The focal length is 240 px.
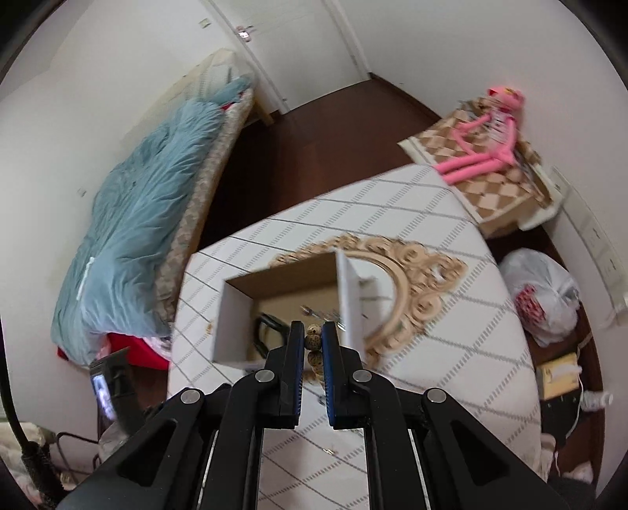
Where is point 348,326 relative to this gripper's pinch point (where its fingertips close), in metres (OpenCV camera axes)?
(0.033, 0.019, 0.090)

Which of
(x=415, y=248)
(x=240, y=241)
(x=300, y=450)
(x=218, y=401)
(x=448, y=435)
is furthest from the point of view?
(x=240, y=241)

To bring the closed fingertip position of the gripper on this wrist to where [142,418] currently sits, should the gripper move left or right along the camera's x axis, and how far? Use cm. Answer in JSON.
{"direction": "left", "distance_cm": 14.5}

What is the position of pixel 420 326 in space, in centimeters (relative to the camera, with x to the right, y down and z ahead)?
(12.3, 6.9, 25.1)

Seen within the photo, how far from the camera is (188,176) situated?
75.0 centimetres

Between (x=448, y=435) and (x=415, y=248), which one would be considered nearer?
(x=448, y=435)

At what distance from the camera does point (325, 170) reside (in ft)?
4.067

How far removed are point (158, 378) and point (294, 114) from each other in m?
2.279

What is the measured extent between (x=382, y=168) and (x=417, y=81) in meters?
0.631

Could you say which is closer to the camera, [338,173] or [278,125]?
[338,173]

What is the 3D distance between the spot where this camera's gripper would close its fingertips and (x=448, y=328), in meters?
0.188

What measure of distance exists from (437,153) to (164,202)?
2.875 ft

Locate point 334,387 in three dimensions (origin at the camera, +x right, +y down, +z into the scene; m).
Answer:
(0.007, 0.041, 0.074)

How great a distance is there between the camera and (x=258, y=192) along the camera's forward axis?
140.4 cm

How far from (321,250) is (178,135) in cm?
121.4

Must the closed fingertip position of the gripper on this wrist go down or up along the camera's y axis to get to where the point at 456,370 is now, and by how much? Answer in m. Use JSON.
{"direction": "down", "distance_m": 0.074}

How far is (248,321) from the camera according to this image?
354 millimetres

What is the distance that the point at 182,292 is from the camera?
48.5 cm

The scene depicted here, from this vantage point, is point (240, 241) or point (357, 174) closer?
point (240, 241)

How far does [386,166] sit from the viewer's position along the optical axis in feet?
3.481

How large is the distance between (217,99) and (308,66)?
903mm

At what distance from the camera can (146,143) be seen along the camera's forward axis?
1.396 metres

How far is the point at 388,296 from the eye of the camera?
28.8 centimetres

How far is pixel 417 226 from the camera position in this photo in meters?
0.316

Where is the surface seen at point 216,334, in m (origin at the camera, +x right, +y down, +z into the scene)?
(-0.124, 0.088, 0.289)

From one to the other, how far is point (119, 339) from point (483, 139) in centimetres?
133.2

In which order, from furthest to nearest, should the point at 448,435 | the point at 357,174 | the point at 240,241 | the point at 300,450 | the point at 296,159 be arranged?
the point at 296,159
the point at 357,174
the point at 240,241
the point at 300,450
the point at 448,435
